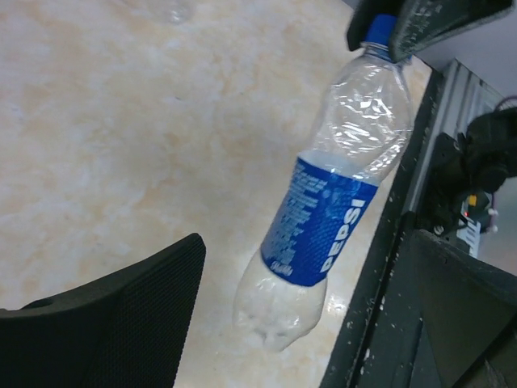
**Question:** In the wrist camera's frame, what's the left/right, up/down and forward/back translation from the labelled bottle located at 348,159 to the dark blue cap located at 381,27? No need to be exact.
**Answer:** right 2 cm, up 7 cm, back 1 cm

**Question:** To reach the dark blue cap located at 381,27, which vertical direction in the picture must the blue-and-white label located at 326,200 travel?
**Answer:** up

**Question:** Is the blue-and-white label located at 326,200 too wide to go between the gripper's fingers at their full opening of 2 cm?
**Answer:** yes

